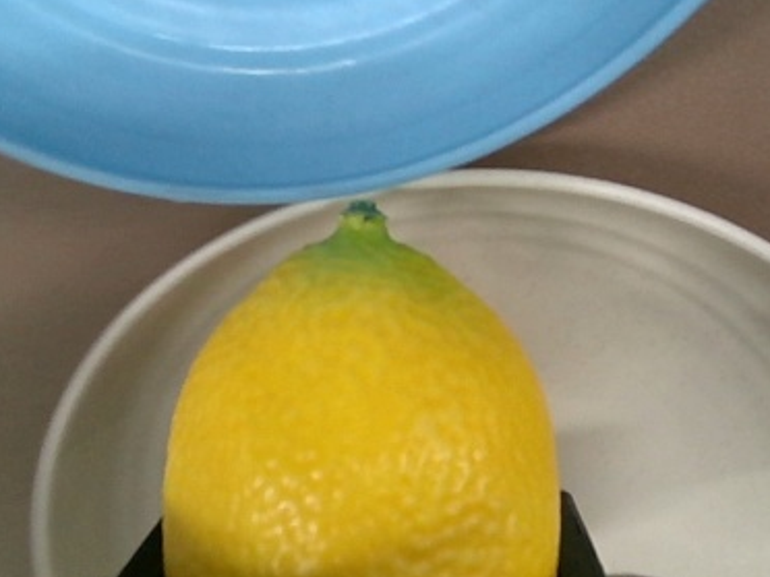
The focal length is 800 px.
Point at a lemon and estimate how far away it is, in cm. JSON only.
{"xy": [365, 487], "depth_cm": 10.4}
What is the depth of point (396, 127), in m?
0.13
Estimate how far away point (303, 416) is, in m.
0.11
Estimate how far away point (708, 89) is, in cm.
14.3
